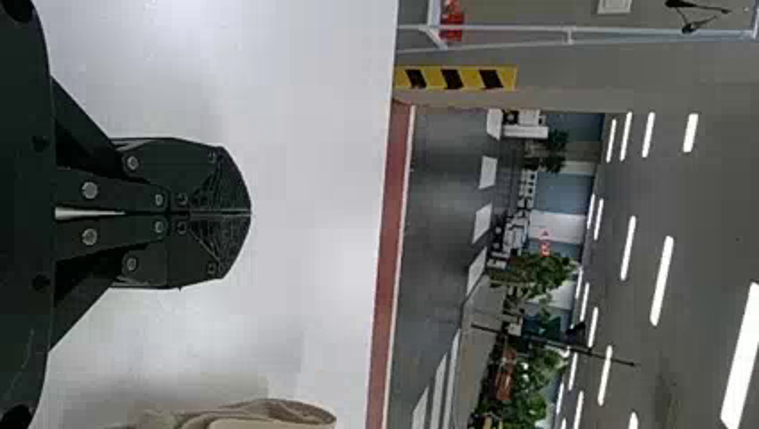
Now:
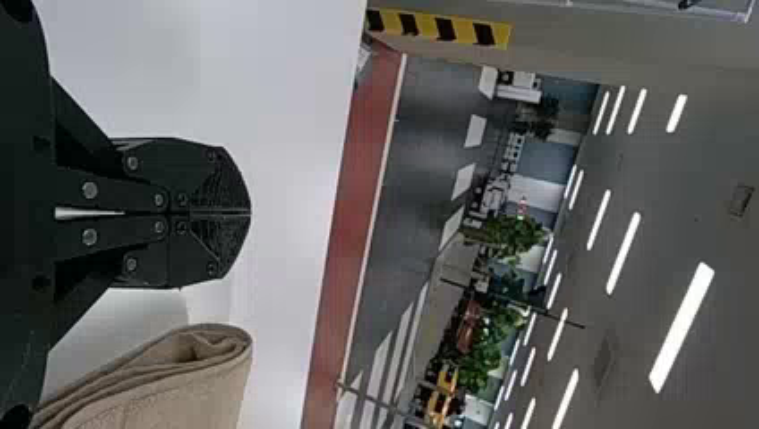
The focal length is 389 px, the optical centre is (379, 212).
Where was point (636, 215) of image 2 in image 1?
[668, 240]
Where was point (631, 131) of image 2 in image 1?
[645, 155]
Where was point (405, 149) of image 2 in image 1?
[422, 197]
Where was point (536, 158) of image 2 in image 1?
[551, 191]
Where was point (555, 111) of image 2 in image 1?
[564, 144]
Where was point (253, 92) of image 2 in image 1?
[298, 161]
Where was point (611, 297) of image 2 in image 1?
[657, 329]
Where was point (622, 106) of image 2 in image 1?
[631, 131]
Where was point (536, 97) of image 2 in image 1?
[543, 133]
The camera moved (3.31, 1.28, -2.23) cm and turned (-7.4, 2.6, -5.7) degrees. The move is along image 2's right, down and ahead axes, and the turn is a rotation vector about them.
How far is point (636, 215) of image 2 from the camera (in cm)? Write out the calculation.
Match in image 1: (668, 240)
Lens distortion: small
With the camera's turn undone = (668, 240) rotated by (7.4, -2.6, 5.7) degrees = (638, 216)
Disparity in x = 638 - 636 = 2 px, too small to triangulate
Depth by eye: about 555.5 cm
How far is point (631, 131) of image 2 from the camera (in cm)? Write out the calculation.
Match in image 1: (645, 155)
Lens distortion: small
With the camera's turn undone = (645, 155) rotated by (7.4, -2.6, 5.7) degrees = (632, 131)
Disparity in x = 632 - 631 = 1 px, too small to triangulate
Depth by eye: about 736.2 cm
